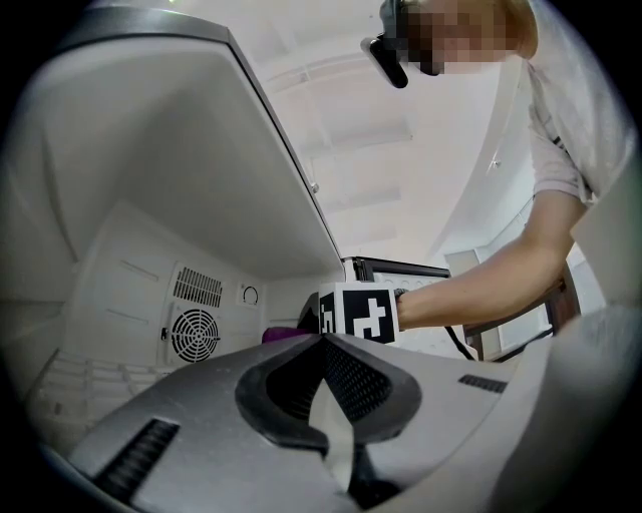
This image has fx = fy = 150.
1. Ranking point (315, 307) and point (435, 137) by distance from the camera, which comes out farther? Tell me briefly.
I'd go with point (435, 137).
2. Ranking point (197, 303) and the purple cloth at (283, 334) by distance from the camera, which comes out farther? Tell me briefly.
I'd go with the purple cloth at (283, 334).
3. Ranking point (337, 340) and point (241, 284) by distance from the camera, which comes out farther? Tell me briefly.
I'd go with point (241, 284).
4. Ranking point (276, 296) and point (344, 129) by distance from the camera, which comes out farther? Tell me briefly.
I'd go with point (344, 129).
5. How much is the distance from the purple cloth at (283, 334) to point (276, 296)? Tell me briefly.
~0.131 meters
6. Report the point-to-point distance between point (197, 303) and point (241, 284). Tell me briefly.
About 0.111 meters.
